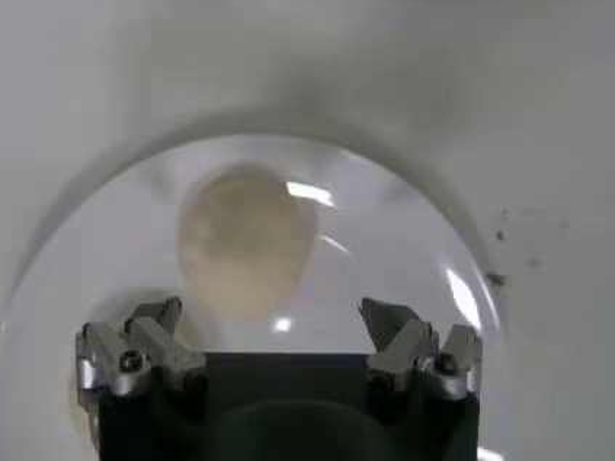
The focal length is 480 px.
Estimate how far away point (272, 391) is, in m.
0.149
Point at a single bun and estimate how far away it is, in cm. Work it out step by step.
Pixel: (247, 240)
Edge pixels: (211, 312), (273, 172)
Apparent span = √((273 − 211)² + (312 − 172)²) = 153 px
Physical span ≈ 9.7 cm
Distance = focal length × physical span ÷ apparent span = 480 × 9.7 ÷ 153 = 30.4 cm
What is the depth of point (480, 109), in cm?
32.6
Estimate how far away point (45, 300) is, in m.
0.283
